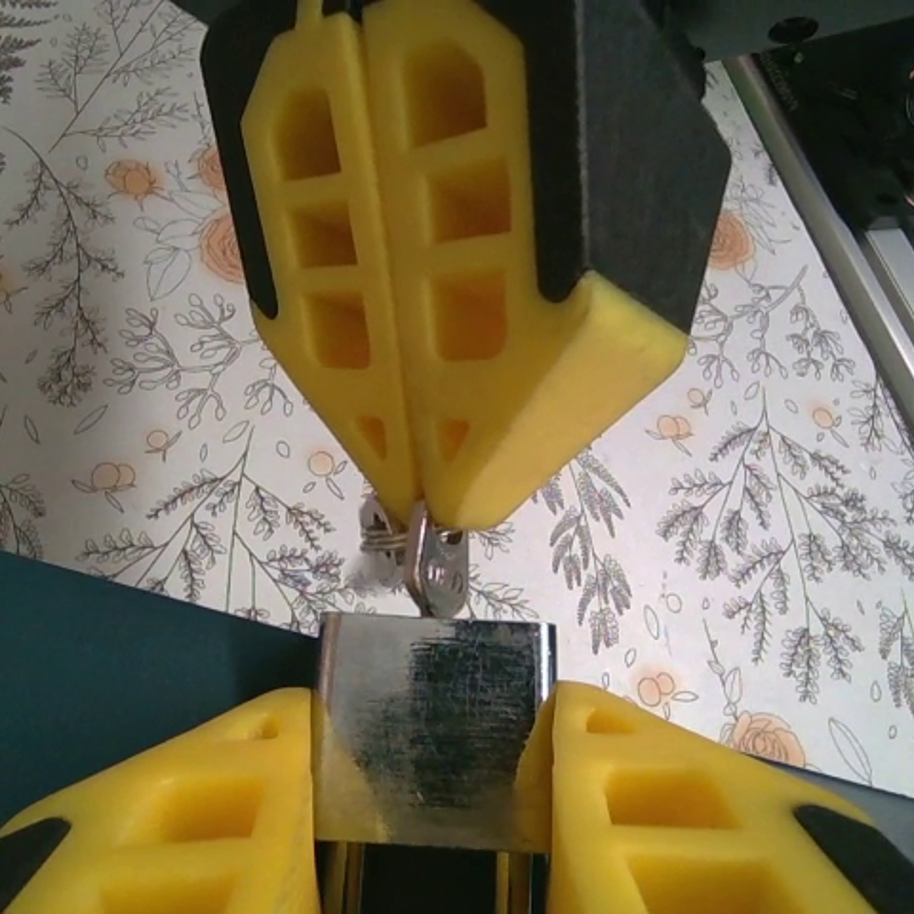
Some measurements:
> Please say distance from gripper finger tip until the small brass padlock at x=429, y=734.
1.0 centimeters from the fingertips.
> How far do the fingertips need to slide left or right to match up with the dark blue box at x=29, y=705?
5.2 centimeters left, roughly.
